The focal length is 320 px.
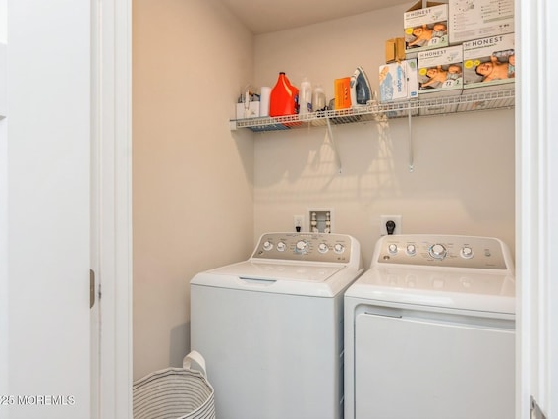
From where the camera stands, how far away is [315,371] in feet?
4.10

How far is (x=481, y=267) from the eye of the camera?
4.88ft

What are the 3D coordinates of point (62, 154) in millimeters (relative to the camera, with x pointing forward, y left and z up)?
(601, 389, 98)

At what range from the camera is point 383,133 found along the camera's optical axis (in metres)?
1.94

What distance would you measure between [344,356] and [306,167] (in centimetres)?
121

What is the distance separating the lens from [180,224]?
1588mm

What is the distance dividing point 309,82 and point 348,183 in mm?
685

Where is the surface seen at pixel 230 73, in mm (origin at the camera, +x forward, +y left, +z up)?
(2000, 295, 832)

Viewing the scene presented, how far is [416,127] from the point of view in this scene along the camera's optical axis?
1.87m

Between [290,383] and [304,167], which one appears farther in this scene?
[304,167]

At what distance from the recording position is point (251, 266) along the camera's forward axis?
1.76 m

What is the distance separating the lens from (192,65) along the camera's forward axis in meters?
1.67

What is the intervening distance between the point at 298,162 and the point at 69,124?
1632mm

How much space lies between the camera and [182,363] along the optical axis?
1.60 meters

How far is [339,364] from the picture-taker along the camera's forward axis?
1.27m

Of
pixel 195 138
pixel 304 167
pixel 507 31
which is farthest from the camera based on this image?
pixel 304 167

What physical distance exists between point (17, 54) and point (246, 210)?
5.47 feet

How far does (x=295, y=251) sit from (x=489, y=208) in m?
1.08

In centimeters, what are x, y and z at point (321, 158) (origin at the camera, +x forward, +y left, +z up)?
(210, -28, 33)

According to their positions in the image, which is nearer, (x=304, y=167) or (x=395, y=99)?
(x=395, y=99)

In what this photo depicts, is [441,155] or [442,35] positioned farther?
[441,155]

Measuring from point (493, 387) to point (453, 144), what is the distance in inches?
49.3

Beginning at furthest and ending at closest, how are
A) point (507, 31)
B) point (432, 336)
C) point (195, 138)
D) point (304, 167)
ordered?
point (304, 167)
point (195, 138)
point (507, 31)
point (432, 336)
